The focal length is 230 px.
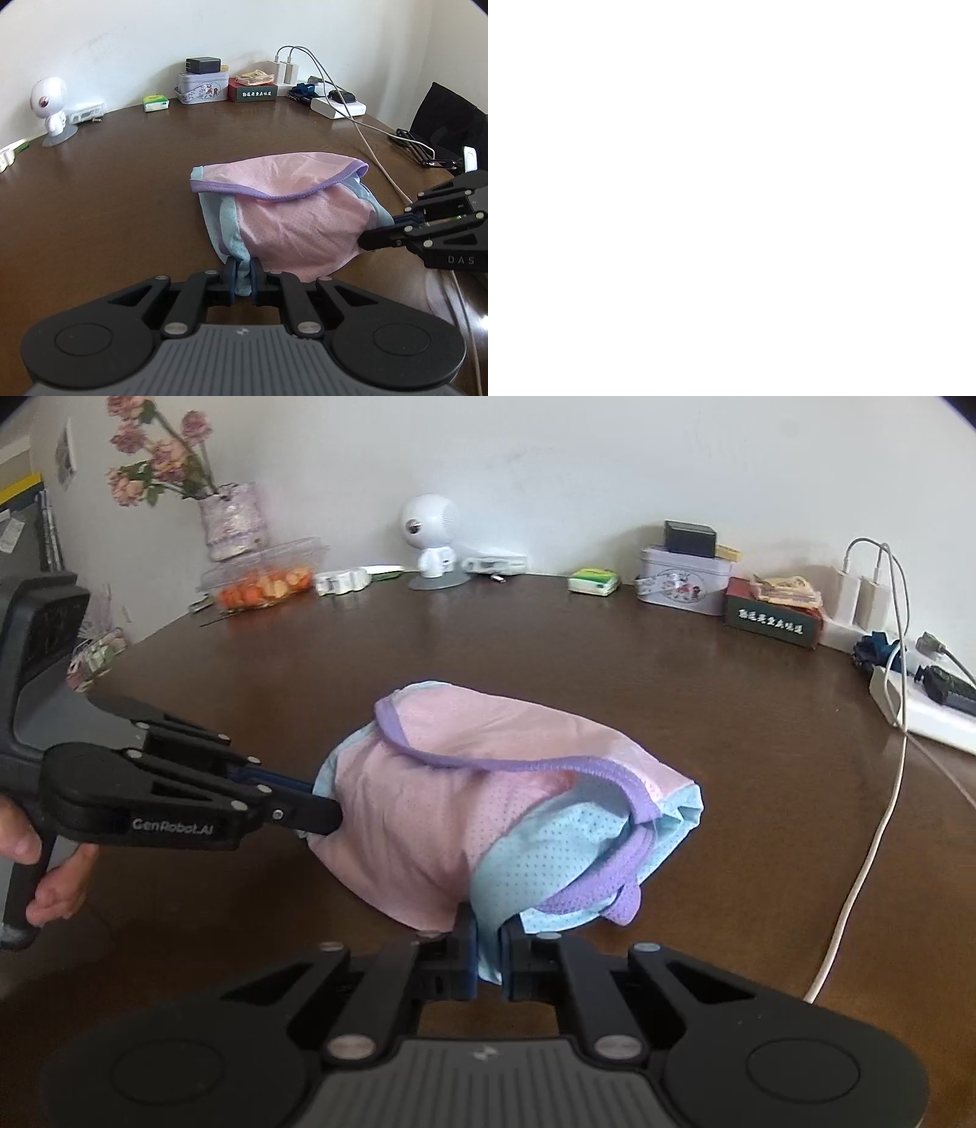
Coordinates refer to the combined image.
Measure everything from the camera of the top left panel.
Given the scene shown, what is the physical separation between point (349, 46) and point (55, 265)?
2.792 ft

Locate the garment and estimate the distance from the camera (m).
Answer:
[283,213], 0.156 m

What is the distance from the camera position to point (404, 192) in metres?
0.265

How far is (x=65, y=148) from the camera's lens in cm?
29.6

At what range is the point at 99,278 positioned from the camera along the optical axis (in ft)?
0.491

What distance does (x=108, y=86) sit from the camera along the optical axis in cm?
37.7

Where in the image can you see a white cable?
(375, 160)

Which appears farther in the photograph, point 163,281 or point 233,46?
point 233,46

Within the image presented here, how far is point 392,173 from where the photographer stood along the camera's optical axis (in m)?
0.296

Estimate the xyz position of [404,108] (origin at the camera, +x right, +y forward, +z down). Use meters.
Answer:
(0.803, 0.858, -0.493)

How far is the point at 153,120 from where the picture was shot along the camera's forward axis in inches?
14.26

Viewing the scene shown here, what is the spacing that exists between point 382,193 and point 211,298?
25.7 cm

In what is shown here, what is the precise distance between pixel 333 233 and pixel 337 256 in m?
0.022

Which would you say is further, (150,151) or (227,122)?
(227,122)

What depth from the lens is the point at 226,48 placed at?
17.27 inches

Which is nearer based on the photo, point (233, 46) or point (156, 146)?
point (156, 146)

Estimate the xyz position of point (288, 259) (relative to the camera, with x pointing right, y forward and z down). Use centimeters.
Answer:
(3.1, 15.6, 3.7)

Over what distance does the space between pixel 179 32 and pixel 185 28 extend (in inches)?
0.61

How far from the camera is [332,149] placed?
0.325 m
